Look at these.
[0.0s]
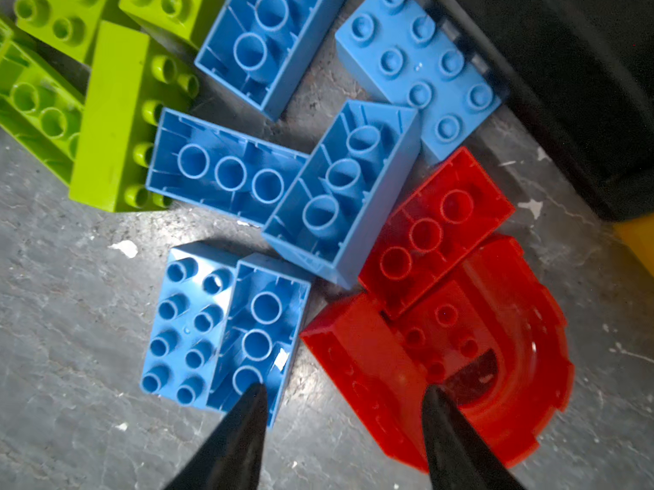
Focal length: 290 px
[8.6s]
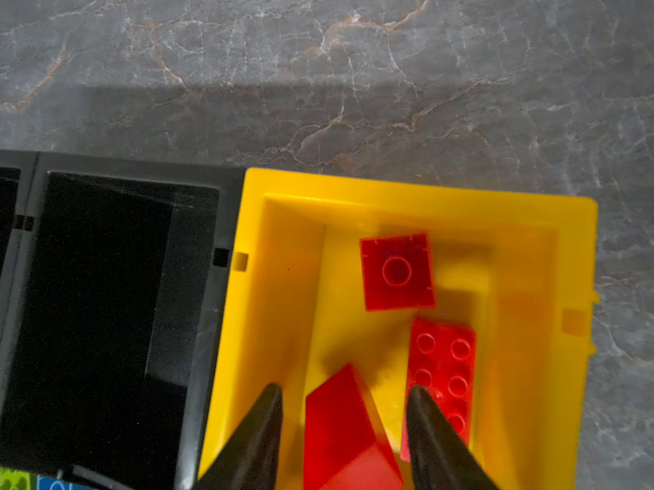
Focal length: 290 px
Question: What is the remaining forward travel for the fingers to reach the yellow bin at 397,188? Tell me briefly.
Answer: Estimated 3.3 centimetres.

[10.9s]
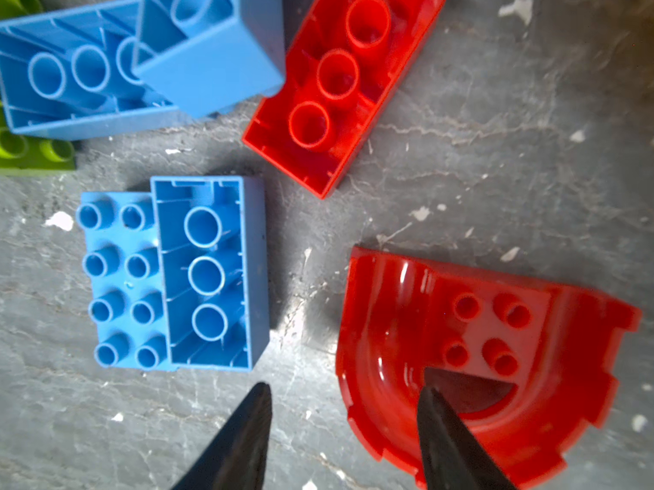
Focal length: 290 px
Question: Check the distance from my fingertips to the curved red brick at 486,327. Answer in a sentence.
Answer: I estimate 5.2 centimetres.

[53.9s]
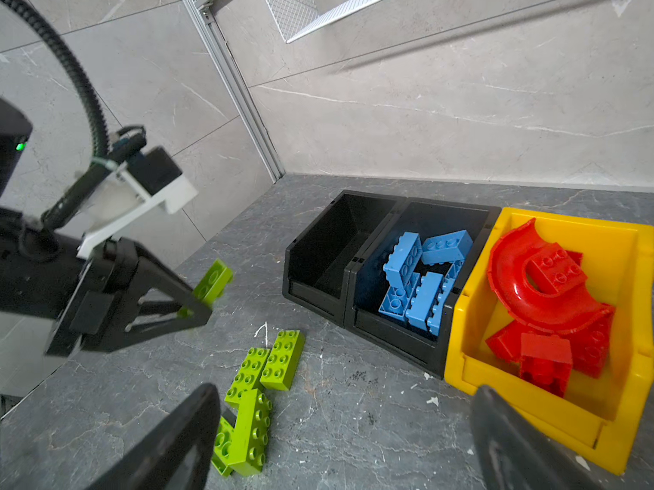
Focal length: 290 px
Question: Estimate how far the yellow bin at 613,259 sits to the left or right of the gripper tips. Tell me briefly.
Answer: 25.6 centimetres to the right.

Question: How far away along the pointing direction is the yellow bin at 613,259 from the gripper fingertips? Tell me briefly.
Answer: Close to 16.8 centimetres.

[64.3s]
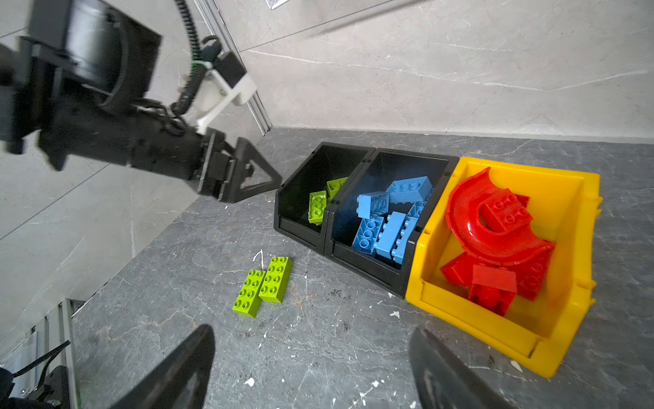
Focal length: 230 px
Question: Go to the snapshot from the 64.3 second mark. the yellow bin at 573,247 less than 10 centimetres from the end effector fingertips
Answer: no

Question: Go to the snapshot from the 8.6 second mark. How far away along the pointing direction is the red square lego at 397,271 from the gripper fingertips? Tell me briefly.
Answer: Estimated 4.8 centimetres.

